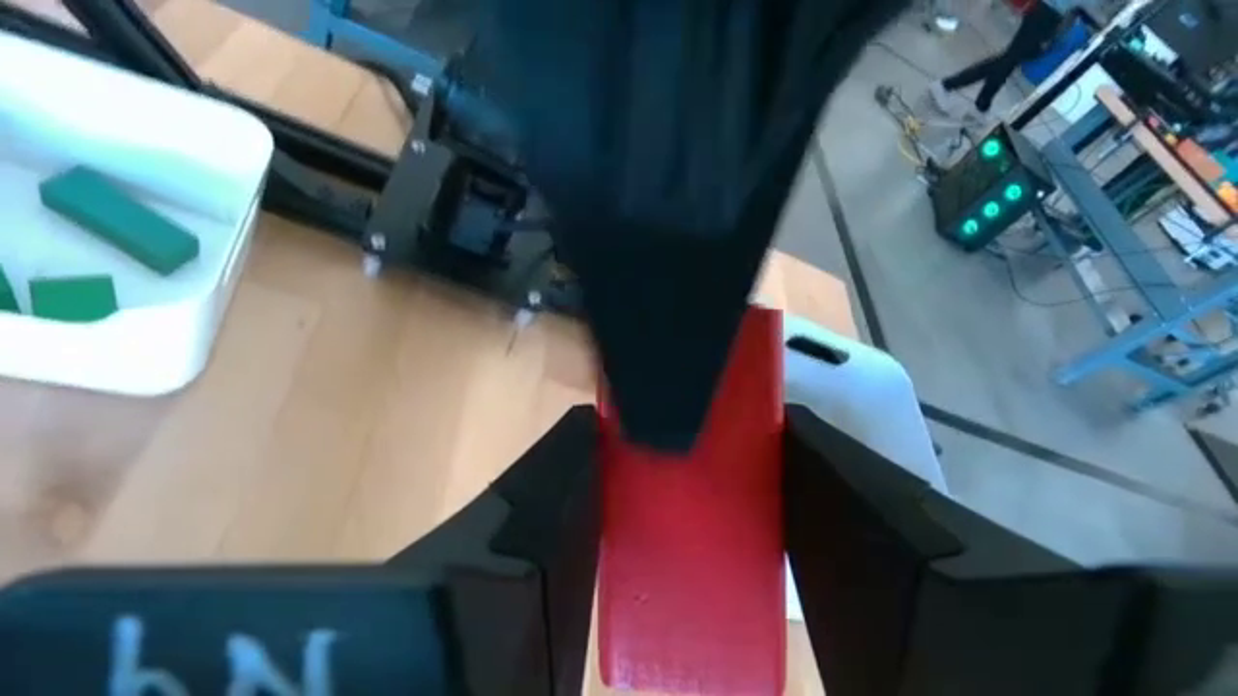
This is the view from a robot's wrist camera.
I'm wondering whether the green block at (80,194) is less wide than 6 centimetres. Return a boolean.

true

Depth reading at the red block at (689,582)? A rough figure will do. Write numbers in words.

nine centimetres

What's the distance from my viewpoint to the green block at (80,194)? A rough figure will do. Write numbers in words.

thirty-three centimetres

